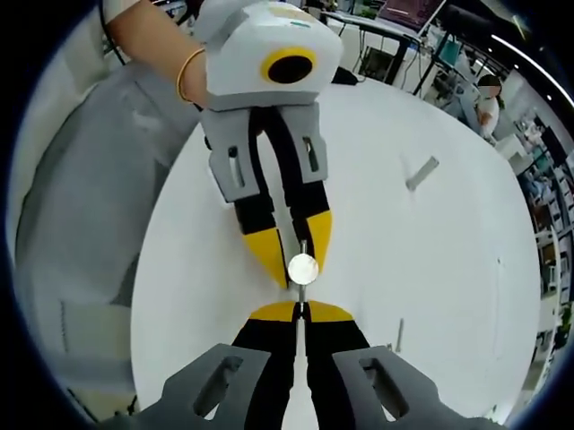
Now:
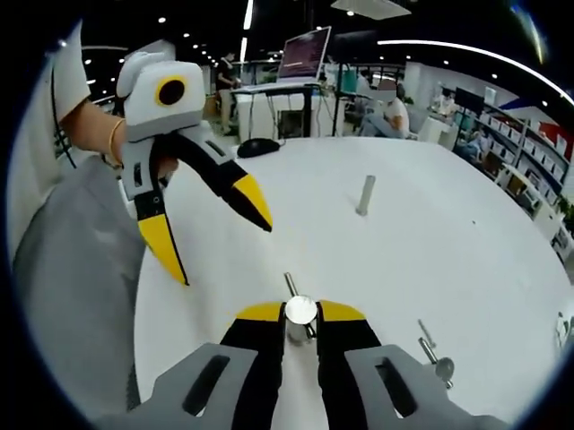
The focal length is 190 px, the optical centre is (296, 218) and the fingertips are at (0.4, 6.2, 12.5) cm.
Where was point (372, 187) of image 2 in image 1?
[431, 171]
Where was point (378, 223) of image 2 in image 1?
[420, 208]
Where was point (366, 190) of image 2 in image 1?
[424, 169]
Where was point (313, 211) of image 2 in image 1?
[365, 164]
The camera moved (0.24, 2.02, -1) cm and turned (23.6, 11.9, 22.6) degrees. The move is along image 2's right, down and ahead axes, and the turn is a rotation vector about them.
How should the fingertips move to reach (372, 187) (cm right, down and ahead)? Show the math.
Same point in image 1: (431, 171)
Lens distortion: too large to triangulate
Estimated depth ≈ 25.1 cm
Right of the camera ≈ 10.7 cm
Down from the camera ≈ -4.3 cm
From the fingertips = (right, down, depth) − fingertips = (10.7, -4.3, 25.1) − (0.4, 6.2, 12.5) = (10.3, -10.5, 12.6) cm
Between the fingers? no
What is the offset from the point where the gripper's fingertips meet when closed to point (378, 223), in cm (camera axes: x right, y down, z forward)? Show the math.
Same point in image 1: (420, 208)
Lens distortion: too large to triangulate
Estimated depth ≈ 26.6 cm
Right of the camera ≈ 12.3 cm
Down from the camera ≈ 0.8 cm
From the fingertips = (right, down, depth) − fingertips = (12.3, 0.8, 26.6) − (0.4, 6.2, 12.5) = (11.9, -5.4, 14.1) cm
Between the fingers? no
